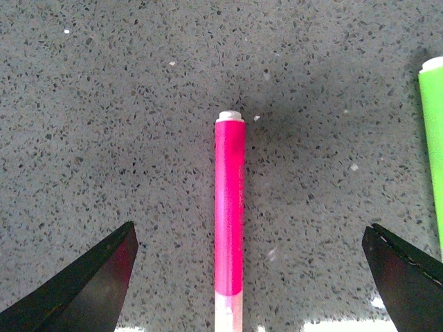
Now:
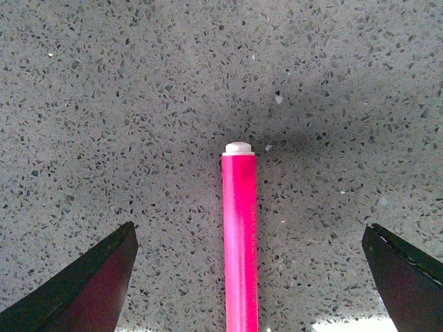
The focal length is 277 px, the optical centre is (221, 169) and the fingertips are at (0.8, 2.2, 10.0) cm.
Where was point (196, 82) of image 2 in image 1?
[195, 59]
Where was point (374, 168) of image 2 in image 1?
[347, 138]
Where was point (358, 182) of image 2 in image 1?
[333, 149]
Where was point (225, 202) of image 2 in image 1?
[217, 164]
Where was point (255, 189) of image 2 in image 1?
[244, 154]
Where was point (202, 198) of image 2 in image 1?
[197, 161]
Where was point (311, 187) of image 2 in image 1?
[292, 153]
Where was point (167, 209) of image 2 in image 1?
[166, 170]
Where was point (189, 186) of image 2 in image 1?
[186, 150]
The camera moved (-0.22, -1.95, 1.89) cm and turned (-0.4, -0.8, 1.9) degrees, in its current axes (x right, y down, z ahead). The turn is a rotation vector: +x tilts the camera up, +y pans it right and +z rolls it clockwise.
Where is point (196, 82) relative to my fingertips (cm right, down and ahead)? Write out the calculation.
Same point in image 1: (195, 59)
Lens distortion: small
Without the rotation = (195, 59) rotated by (0.4, 0.8, -1.9) degrees = (195, 58)
Parallax in y = 58 − 82 = -24 px
Pixels from centre = 58 − 169 = -111 px
Depth = (focal length × move down − pixels from centre × move ahead) ÷ parallax = (277 × (-1.95) − (-111) × 1.89) ÷ (-24) = (-540.15 − (-209.79)) ÷ (-24) = -330.36 ÷ (-24) = 13.8 cm
Right of the camera = (x − centre x) × depth ÷ focal length = (196 − 221) × 13.8 ÷ 277 = -1.2 cm
Down from the camera = (y − centre y) × depth ÷ focal length = (82 − 169) × 13.8 ÷ 277 = -4.3 cm
Offset = (right, down, depth) − fingertips = (-1.2, -4.3, 13.8) − (0.8, 2.2, 10.0) = (-2.0, -6.5, 3.8) cm
Is that point where the fingertips would close? no
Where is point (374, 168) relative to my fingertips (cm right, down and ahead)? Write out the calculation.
Same point in image 1: (347, 138)
Lens distortion: small
Without the rotation = (347, 138) rotated by (0.4, 0.8, -1.9) degrees = (351, 132)
Parallax in y = 132 − 168 = -36 px
Pixels from centre = 132 − 169 = -37 px
Depth = (focal length × move down − pixels from centre × move ahead) ÷ parallax = (277 × (-1.95) − (-37) × 1.89) ÷ (-36) = (-540.15 − (-69.93)) ÷ (-36) = -470.22 ÷ (-36) = 13.1 cm
Right of the camera = (x − centre x) × depth ÷ focal length = (374 − 221) × 13.1 ÷ 277 = 7.2 cm
Down from the camera = (y − centre y) × depth ÷ focal length = (168 − 169) × 13.1 ÷ 277 = 0.0 cm
Offset = (right, down, depth) − fingertips = (7.2, 0.0, 13.1) − (0.8, 2.2, 10.0) = (6.4, -2.2, 3.1) cm
Is that point where the fingertips would close? no
